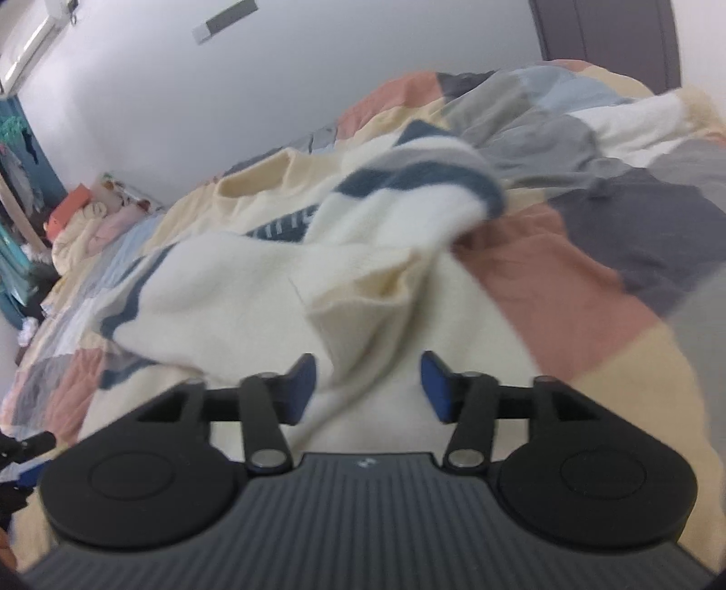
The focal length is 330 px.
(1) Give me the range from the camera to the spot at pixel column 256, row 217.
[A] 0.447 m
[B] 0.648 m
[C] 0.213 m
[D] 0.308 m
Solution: A
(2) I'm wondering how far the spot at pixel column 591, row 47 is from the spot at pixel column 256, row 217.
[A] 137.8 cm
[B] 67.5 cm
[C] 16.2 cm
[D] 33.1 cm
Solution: A
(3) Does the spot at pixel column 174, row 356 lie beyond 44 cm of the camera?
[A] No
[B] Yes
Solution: A
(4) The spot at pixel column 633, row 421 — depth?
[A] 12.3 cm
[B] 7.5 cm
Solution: A
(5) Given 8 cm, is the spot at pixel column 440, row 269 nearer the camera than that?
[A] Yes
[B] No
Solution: B
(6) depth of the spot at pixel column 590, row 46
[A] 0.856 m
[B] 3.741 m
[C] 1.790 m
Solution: A
